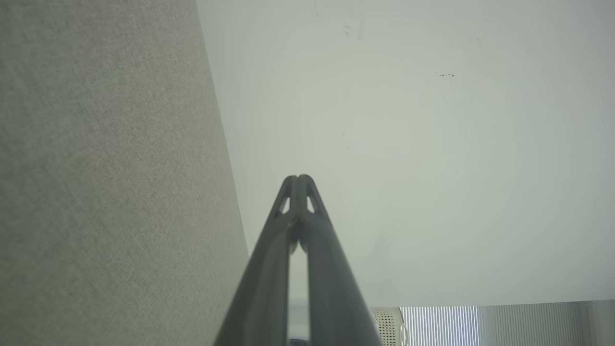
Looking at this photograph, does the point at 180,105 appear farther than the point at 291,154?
No

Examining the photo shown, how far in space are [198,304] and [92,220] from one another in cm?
20.2

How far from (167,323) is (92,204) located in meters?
0.16

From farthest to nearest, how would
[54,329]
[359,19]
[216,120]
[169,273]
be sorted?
[359,19], [216,120], [169,273], [54,329]

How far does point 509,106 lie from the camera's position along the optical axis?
55.3cm

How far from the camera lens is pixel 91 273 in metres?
0.15

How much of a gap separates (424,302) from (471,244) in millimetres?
302

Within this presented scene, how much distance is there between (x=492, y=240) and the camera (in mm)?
728

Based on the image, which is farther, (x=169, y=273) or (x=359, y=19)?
(x=359, y=19)

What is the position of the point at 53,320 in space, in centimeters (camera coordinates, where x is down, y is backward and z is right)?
(9.4, -12.6, -15.0)

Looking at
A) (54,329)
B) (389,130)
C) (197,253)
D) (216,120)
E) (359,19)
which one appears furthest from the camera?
(389,130)

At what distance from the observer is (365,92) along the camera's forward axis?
57.4 cm

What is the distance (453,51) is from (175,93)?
1.863 ft

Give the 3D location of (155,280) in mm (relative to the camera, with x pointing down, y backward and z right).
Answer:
(111, -216, -142)

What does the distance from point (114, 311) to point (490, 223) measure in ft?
2.92

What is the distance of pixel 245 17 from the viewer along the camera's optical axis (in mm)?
512

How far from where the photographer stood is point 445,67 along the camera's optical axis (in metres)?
0.53

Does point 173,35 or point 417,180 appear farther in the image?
point 417,180

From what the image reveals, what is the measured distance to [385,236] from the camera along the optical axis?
0.74m

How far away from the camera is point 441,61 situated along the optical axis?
52.8cm

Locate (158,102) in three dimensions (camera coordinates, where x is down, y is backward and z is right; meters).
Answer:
(-0.057, -0.221, -0.140)

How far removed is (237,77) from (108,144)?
0.47 m

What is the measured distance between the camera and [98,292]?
156 millimetres
